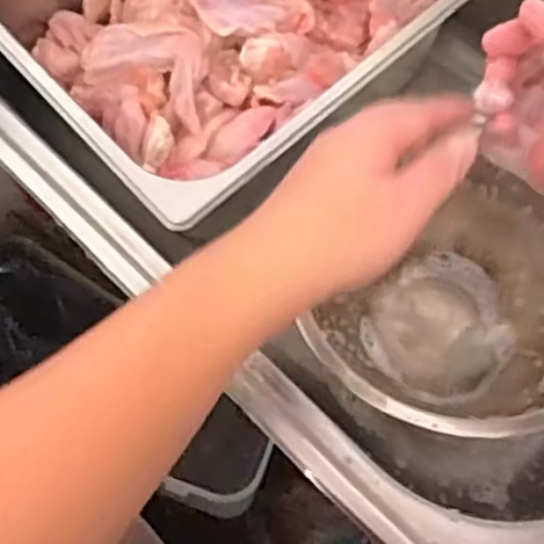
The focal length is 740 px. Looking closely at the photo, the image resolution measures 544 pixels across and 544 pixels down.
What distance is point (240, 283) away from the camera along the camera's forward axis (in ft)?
1.009

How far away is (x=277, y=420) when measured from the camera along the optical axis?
41.6 cm

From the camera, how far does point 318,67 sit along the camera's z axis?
53.9 cm

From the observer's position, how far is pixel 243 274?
308 millimetres

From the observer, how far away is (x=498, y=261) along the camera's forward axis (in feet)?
1.840

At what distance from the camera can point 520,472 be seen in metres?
0.504

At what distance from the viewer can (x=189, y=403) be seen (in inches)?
12.48

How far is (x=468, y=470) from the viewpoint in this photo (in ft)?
1.658

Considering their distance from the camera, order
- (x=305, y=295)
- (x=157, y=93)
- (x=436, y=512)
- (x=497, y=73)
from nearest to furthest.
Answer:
(x=305, y=295)
(x=497, y=73)
(x=436, y=512)
(x=157, y=93)

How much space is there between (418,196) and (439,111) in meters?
0.059

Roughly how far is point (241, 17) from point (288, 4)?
0.038 m

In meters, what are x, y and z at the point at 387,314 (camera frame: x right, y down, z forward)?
(0.086, 0.032, 0.558)

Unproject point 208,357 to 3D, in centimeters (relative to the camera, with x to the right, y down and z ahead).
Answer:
(-2.7, 3.6, 31.1)

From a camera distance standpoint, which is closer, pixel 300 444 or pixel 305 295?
pixel 305 295

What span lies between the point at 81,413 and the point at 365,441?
10.79 inches

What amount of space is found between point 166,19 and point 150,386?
0.342 metres

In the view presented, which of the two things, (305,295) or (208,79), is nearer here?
(305,295)

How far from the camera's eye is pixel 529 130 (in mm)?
367

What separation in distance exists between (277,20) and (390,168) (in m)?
0.275

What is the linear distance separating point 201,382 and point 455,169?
14.2 centimetres

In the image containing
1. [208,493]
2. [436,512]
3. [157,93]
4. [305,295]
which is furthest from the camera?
[208,493]

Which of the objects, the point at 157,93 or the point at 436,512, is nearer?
the point at 436,512

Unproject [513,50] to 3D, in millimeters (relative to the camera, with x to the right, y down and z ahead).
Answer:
(112, -103, 347)
